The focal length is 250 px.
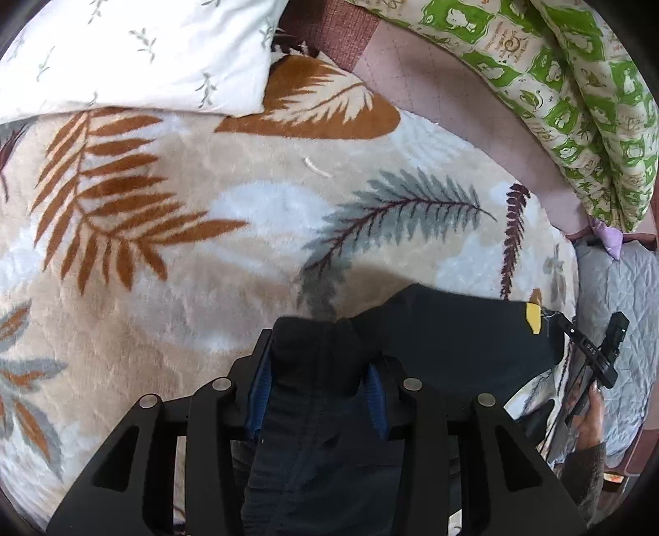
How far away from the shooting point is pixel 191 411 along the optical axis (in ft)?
0.198

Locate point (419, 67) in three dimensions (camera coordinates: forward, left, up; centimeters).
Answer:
(17.0, -9.8, 19.5)

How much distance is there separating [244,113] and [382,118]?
13.1 cm

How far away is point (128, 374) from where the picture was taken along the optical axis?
10.5 cm

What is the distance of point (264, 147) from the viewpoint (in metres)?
0.154

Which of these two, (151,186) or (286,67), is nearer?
(151,186)

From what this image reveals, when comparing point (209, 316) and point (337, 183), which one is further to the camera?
point (337, 183)

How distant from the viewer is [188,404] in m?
0.068

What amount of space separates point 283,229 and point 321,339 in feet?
0.236

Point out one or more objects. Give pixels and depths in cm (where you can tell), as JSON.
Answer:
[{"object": "white sprigged pillow", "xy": [136, 54]}, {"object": "leaf-patterned blanket", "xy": [185, 248], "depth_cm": 12.9}, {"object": "black pants", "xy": [453, 330]}, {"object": "pinkish sheet", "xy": [433, 83], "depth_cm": 18.4}, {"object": "green-and-cream quilt", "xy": [577, 83]}]

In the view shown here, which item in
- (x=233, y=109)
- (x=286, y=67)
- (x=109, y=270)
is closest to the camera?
(x=109, y=270)

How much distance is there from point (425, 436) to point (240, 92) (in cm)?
18.7

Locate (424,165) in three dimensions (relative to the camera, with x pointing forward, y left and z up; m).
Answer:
(0.212, -0.103, 0.099)

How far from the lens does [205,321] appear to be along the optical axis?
0.128 meters

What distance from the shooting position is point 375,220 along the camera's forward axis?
0.177 m

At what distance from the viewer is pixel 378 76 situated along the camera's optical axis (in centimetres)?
19.3

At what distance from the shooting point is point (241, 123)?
148mm
